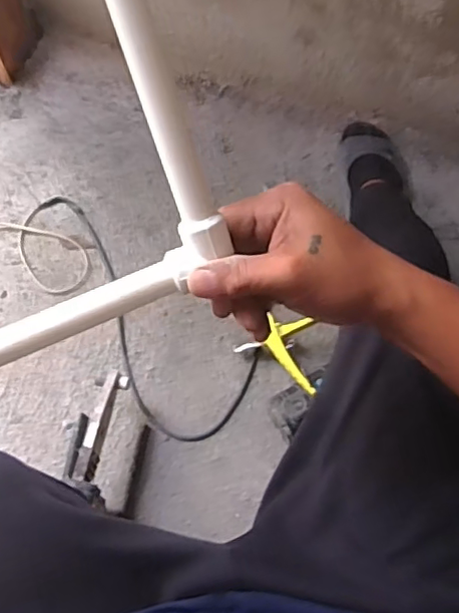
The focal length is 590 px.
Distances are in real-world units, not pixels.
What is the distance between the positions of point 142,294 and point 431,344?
182 millimetres

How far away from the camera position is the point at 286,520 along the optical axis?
0.55 metres

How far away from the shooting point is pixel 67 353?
98.3 centimetres

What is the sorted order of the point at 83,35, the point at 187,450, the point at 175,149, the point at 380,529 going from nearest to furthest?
the point at 175,149 < the point at 380,529 < the point at 187,450 < the point at 83,35

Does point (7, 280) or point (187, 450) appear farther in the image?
point (7, 280)

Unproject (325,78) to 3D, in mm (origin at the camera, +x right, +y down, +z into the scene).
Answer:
(174, -412, 1083)

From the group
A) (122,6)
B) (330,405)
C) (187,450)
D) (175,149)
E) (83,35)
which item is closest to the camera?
(122,6)

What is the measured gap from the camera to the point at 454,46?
0.95m

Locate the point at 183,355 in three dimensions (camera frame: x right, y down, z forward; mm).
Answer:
(-75, 82, 973)

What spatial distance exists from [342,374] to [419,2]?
65.7 cm

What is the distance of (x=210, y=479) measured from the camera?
897mm

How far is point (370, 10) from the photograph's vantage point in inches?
37.09

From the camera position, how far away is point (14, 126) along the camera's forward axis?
1.16m

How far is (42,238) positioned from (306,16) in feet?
1.92

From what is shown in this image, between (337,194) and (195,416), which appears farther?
(337,194)

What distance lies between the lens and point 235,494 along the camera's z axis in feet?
2.92

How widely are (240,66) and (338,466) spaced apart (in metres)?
0.86

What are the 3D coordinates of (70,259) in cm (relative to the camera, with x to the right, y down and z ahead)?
(-27.8, -8.2, 104.2)

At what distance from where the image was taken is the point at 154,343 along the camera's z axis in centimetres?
98.1

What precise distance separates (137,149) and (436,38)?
548 mm

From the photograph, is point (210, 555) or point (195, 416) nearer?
point (210, 555)

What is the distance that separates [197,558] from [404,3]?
846mm

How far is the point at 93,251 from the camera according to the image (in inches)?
41.24
